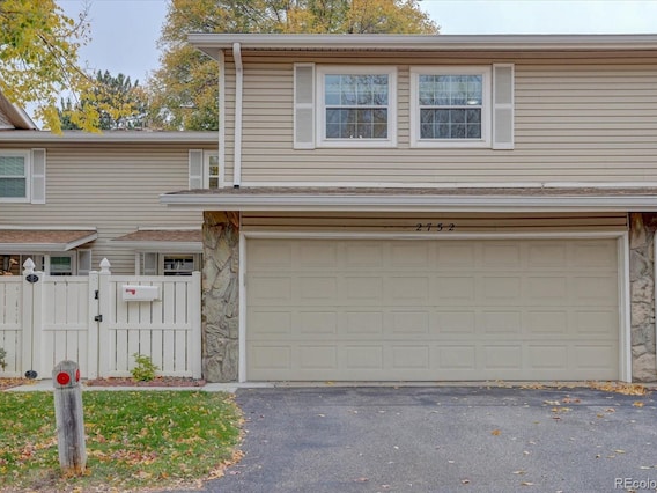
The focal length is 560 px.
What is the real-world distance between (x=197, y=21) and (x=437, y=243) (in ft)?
56.9

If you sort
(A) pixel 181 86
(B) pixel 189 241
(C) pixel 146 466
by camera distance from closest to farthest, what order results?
(C) pixel 146 466, (B) pixel 189 241, (A) pixel 181 86

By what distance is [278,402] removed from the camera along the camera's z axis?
23.0 feet

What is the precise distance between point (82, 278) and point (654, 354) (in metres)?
8.37

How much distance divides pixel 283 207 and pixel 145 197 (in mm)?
7591

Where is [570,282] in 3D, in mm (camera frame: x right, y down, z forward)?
(3606, 542, 8366)

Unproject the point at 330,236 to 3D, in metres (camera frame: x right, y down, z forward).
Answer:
(0.02, -0.15, 8.31)

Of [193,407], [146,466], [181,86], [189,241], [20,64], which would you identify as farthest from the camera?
[181,86]

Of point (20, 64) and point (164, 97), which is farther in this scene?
point (164, 97)

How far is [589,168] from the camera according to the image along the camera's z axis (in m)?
8.80

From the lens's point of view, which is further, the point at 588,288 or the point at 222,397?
the point at 588,288

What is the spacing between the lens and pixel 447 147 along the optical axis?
8.81 meters

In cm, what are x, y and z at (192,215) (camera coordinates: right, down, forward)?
(-345, -78, 1408)

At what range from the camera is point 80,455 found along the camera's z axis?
4.46 metres

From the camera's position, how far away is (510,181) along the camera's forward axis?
8791 millimetres

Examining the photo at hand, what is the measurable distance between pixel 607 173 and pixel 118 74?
100 feet

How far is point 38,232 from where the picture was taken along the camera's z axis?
13.5 metres

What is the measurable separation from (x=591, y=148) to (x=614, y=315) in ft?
8.54

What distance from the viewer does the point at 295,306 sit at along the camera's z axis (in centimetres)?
827

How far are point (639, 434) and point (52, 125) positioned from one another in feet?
27.2

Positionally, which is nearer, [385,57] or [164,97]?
[385,57]

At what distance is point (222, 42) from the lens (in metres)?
8.48

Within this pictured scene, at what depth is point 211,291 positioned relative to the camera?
8.08 metres
